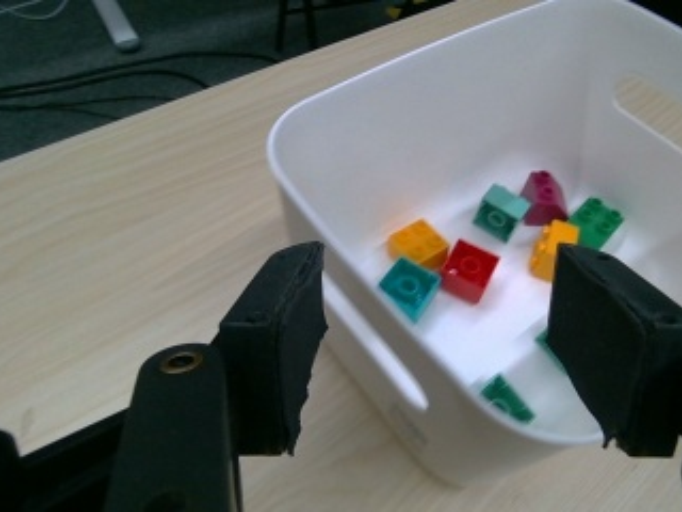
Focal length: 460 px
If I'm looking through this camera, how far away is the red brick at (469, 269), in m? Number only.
0.319
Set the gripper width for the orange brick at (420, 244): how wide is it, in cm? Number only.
4.2
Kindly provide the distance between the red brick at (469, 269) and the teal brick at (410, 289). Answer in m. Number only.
0.046
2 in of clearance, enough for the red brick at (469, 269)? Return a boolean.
True
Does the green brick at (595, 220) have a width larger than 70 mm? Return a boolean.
False
